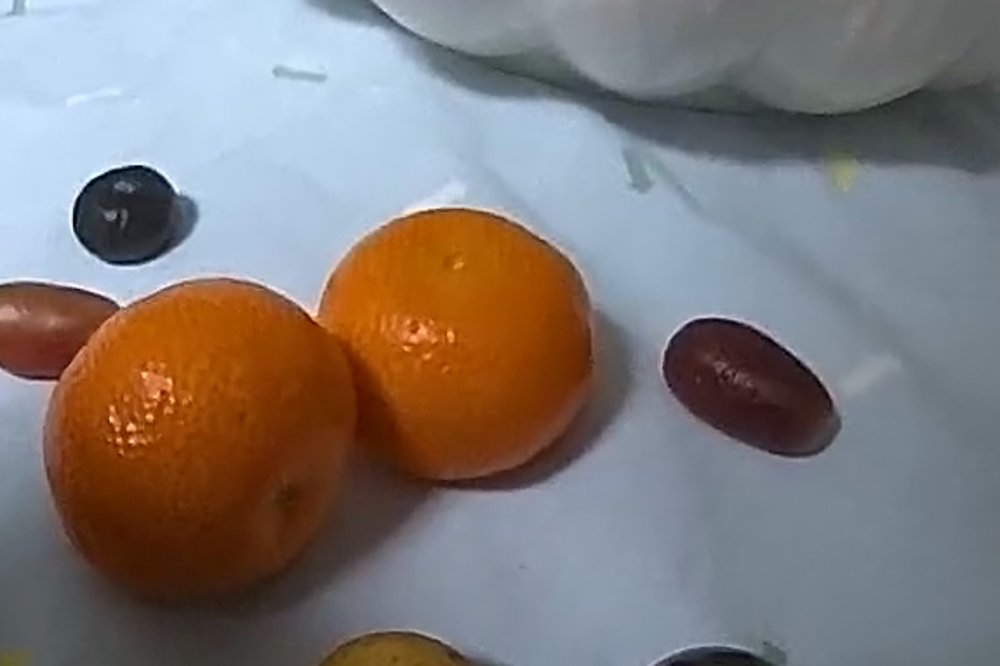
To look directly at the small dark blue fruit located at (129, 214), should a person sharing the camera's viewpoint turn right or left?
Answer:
Left
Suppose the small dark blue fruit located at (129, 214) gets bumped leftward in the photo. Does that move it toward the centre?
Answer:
No
